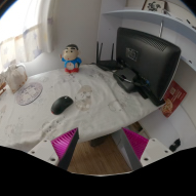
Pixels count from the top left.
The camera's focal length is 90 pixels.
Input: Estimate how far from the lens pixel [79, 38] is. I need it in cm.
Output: I'd estimate 75.9 centimetres.
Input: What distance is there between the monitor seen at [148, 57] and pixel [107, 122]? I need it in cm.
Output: About 38.2 centimetres, straight-line.
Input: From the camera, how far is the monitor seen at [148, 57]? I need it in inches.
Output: It's about 14.7 inches away.
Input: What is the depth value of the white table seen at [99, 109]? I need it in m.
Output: The white table seen at [99, 109] sits about 0.446 metres away.
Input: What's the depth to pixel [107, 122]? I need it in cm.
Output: Somewhere near 39.6 centimetres.
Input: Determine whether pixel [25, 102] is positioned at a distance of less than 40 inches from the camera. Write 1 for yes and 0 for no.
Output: 1
